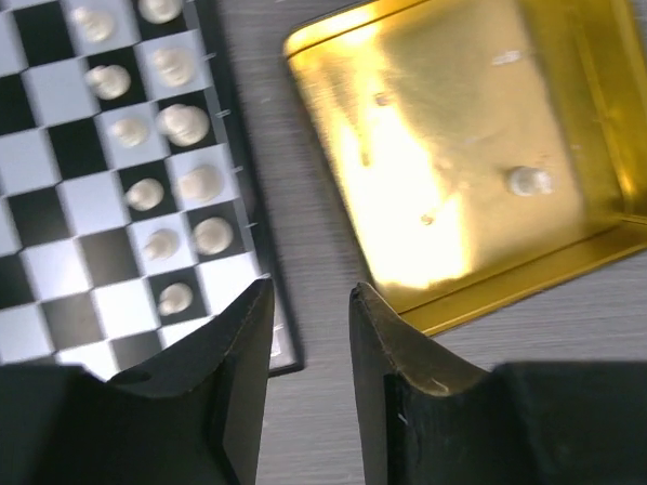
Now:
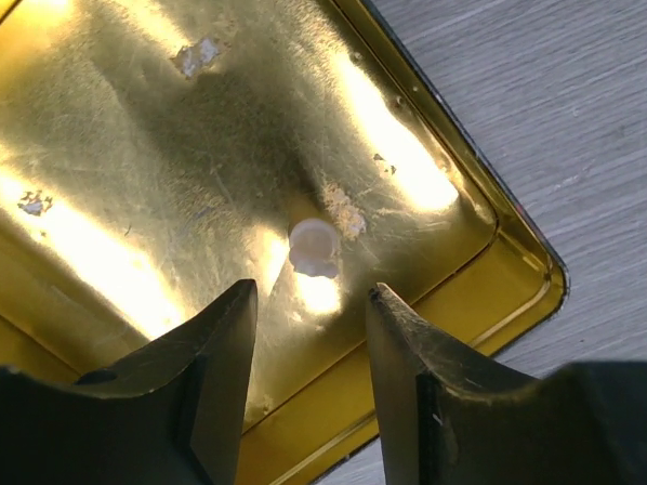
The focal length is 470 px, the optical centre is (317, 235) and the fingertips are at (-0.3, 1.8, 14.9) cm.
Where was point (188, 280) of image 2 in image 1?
[443, 180]
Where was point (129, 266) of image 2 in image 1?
[416, 156]
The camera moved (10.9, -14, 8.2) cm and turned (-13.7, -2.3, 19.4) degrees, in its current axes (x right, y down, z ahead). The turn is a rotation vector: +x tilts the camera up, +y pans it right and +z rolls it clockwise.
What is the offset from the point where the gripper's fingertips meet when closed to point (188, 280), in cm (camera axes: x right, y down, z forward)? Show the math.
In image 1: (443, 180)
Lens distortion: small
With the camera's turn undone = (443, 180) rotated by (13.7, 2.3, -19.4) degrees = (425, 15)
Parallax in y = 15 − 280 = -265 px
Pixels from centre = 15 − 235 = -220 px
Depth = (focal length × move down − pixels from centre × move ahead) / parallax = (470 × (-14) − (-220) × 8.2) / (-265) = (-6580 − (-1804)) / (-265) = -4776 / (-265) = 18.0 cm
Right of the camera = (x − centre x) × depth / focal length = (188 − 317) × 18.0 / 470 = -4.9 cm
Down from the camera = (y − centre y) × depth / focal length = (280 − 235) × 18.0 / 470 = 1.7 cm
From the fingertips = (right, down, depth) − fingertips = (-4.9, 1.7, 18.0) − (-0.3, 1.8, 14.9) = (-4.6, -0.1, 3.1) cm
Between the fingers? no
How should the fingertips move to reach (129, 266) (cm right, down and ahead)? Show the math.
In image 1: (416, 156)
Lens distortion: small
With the camera's turn undone = (416, 156) rotated by (13.7, 2.3, -19.4) degrees = (390, -1)
Parallax in y = -1 − 266 = -267 px
Pixels from centre = -1 − 235 = -236 px
Depth = (focal length × move down − pixels from centre × move ahead) / parallax = (470 × (-14) − (-236) × 8.2) / (-267) = (-6580 − (-1935.2)) / (-267) = -4644.8 / (-267) = 17.4 cm
Right of the camera = (x − centre x) × depth / focal length = (129 − 317) × 17.4 / 470 = -7.0 cm
Down from the camera = (y − centre y) × depth / focal length = (266 − 235) × 17.4 / 470 = 1.1 cm
From the fingertips = (right, down, depth) − fingertips = (-7.0, 1.1, 17.4) − (-0.3, 1.8, 14.9) = (-6.7, -0.7, 2.5) cm
Between the fingers? no
